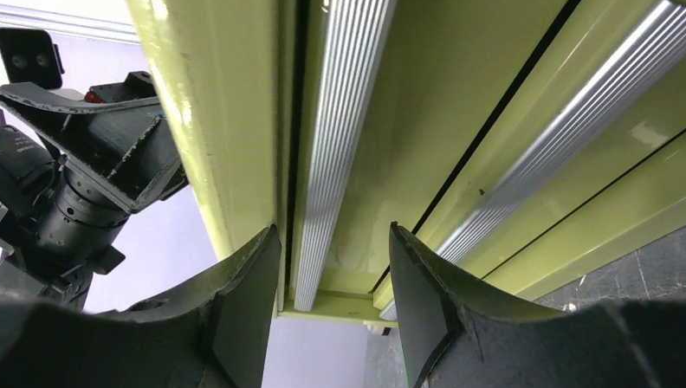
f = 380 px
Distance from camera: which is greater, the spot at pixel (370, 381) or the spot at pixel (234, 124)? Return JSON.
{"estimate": "spot at pixel (370, 381)"}
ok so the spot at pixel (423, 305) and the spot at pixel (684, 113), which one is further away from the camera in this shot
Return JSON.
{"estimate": "spot at pixel (684, 113)"}
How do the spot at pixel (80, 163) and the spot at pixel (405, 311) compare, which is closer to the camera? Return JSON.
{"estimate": "spot at pixel (405, 311)"}
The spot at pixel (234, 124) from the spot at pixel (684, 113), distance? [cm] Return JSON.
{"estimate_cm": 13.6}
